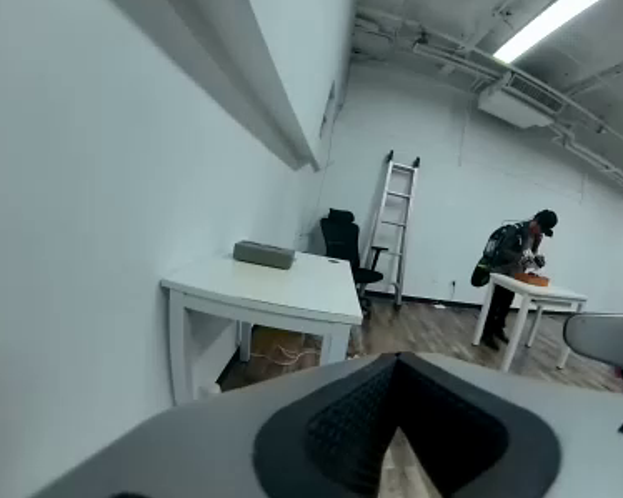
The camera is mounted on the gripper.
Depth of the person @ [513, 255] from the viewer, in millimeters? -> 1904 millimeters
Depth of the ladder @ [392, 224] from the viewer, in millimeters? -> 2998 millimeters
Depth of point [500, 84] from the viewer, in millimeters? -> 2048 millimeters
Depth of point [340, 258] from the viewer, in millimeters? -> 2970 millimeters
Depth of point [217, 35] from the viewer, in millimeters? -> 649 millimeters
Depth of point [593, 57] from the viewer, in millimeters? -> 1154 millimeters
